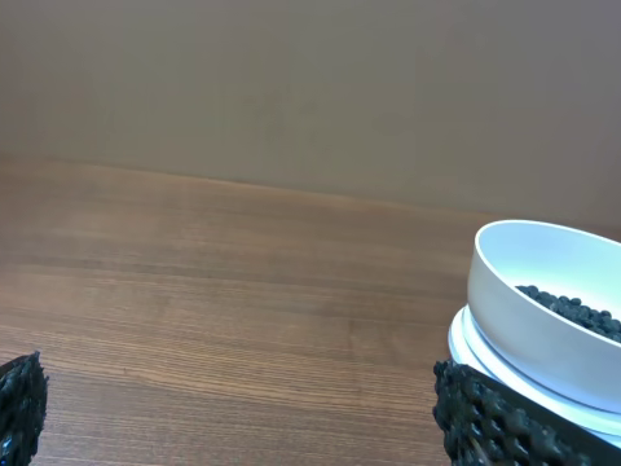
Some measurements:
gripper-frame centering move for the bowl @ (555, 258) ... 0.263 meters to the right and 0.105 meters down
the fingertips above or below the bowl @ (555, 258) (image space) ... below
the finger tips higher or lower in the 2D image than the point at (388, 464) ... higher
